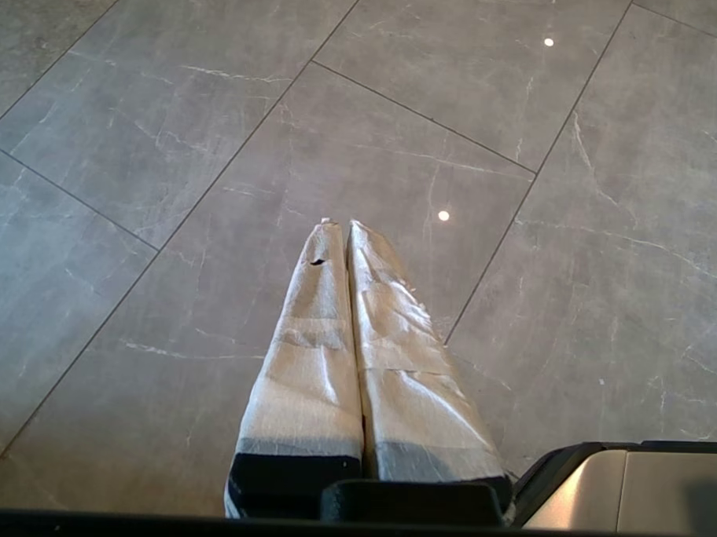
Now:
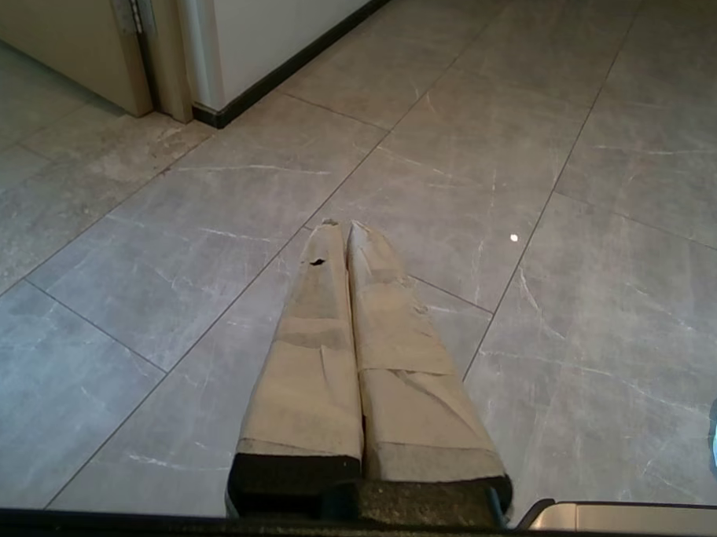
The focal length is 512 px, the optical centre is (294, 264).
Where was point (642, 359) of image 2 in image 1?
[705, 227]
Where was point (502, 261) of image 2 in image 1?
[554, 104]
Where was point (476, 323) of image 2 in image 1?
[515, 186]
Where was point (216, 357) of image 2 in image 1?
[213, 231]
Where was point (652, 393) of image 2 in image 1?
[708, 269]
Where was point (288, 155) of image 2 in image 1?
out of view
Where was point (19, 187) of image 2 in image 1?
out of view
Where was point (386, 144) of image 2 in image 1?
out of view
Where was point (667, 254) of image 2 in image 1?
out of view
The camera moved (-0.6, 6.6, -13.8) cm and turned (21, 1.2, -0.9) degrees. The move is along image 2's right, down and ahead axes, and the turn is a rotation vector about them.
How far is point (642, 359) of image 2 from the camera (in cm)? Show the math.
Same point in image 1: (705, 227)
Lens distortion: small
Corrected for the turn = (705, 227) rotated by (-21, -1.2, 0.9) degrees = (704, 425)
Disparity in y = 425 - 359 = 66 px
Pixels from centre = 425 - 264 = 161 px
Depth = (focal length * move down - pixels from centre * move ahead) / disparity = (512 * 6.6 - 161 * (-13.8)) / 66 = (3379.2 - (-2221.8)) / 66 = 5601 / 66 = 84.9 cm
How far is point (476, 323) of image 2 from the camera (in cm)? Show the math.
Same point in image 1: (515, 186)
Lens distortion: small
Corrected for the turn = (515, 186) rotated by (-21, -1.2, 0.9) degrees = (505, 379)
Disparity in y = 379 - 323 = 56 px
Pixels from centre = 379 - 264 = 115 px
Depth = (focal length * move down - pixels from centre * move ahead) / disparity = (512 * 6.6 - 115 * (-13.8)) / 56 = (3379.2 - (-1587)) / 56 = 4966.2 / 56 = 88.7 cm
